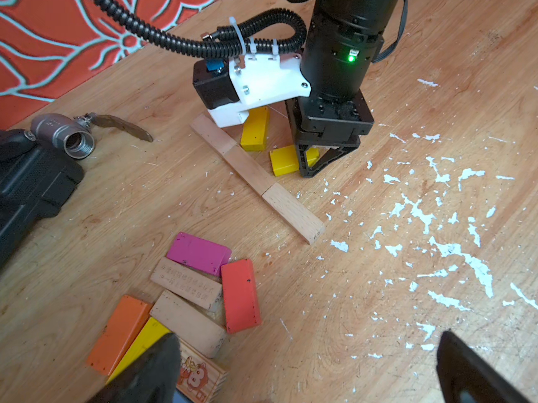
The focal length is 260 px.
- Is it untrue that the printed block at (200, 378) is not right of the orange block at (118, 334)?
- yes
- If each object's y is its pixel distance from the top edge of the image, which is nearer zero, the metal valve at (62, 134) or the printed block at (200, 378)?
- the metal valve
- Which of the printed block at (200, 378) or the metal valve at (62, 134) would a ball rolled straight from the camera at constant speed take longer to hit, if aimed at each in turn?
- the metal valve
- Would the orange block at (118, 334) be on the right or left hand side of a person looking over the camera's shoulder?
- left
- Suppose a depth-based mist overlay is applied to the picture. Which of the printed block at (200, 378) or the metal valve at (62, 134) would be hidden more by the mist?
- the metal valve
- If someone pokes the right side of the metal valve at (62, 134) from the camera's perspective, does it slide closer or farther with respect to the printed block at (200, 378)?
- farther
